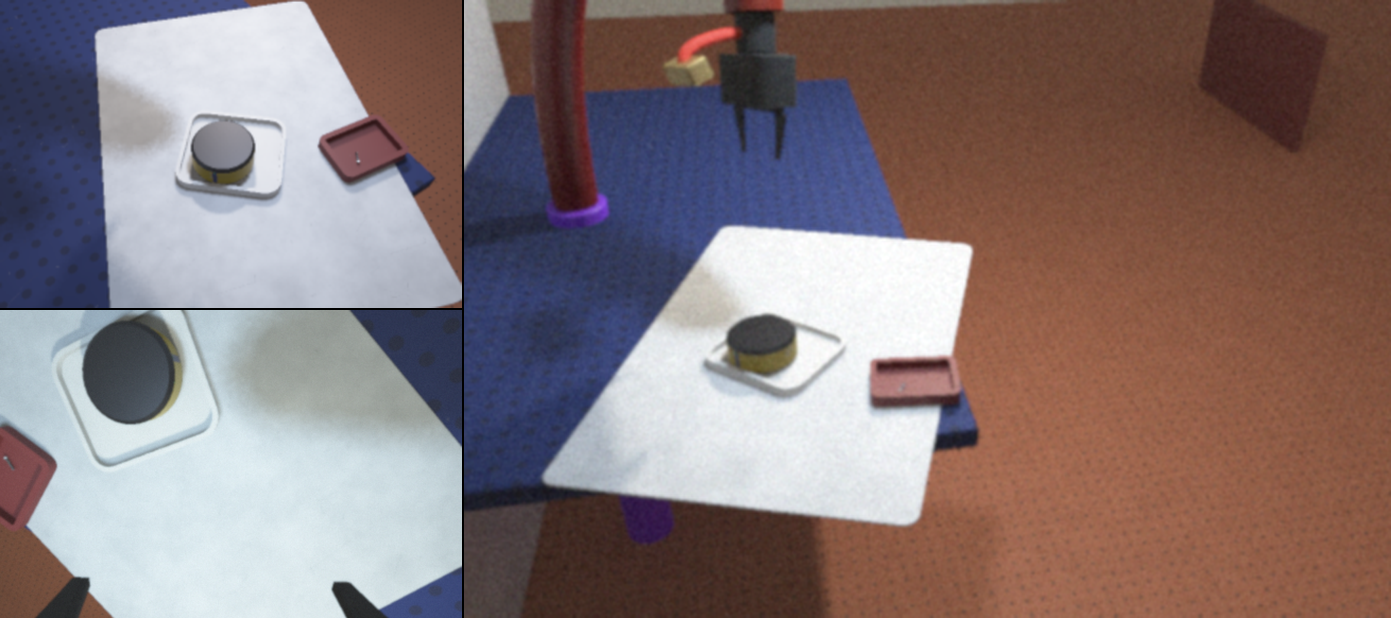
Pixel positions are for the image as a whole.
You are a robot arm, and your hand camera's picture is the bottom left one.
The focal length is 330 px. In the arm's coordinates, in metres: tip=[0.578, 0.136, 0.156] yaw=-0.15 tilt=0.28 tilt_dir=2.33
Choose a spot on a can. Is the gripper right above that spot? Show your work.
Can: at (132, 373)
Going straight down, the gripper lands at: (245, 458)
Error right in the picture ≈ -0.097 m
Error up in the picture ≈ 0.075 m
Picture right, in the arm's axes = (cos(yaw), sin(yaw)) = (cos(-0.15), sin(-0.15)) = (0.989, -0.149)
Picture up, in the arm's axes = (-sin(yaw), cos(yaw)) = (0.149, 0.989)
Move = error right * picture right + error up * picture up = -0.097 * (0.989, -0.149) + 0.075 * (0.149, 0.989) = (-0.085, 0.089) m
Target = tip + move = (0.578, 0.136) + (-0.085, 0.089) = (0.493, 0.225) m
Distance to move = sqrt((-0.085)^2 + 0.089^2) = 0.123 m
Lined up (within 0.02 m)? 0.123 >= 0.02, so no
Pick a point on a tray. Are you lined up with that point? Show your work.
Tray: at (154, 435)
Going straight down, the gripper lands at: (245, 458)
Error right in the picture ≈ -0.090 m
Error up in the picture ≈ 0.018 m
Picture right, in the arm's axes = (cos(yaw), sin(yaw)) = (cos(-0.15), sin(-0.15)) = (0.989, -0.149)
Picture up, in the arm's axes = (-sin(yaw), cos(yaw)) = (0.149, 0.989)
Move = error right * picture right + error up * picture up = -0.090 * (0.989, -0.149) + 0.018 * (0.149, 0.989) = (-0.086, 0.031) m
Target = tip + move = (0.578, 0.136) + (-0.086, 0.031) = (0.492, 0.167) m
Distance to move = sqrt((-0.086)^2 + 0.031^2) = 0.091 m
Lined up (within 0.02 m)? 0.091 >= 0.02, so no
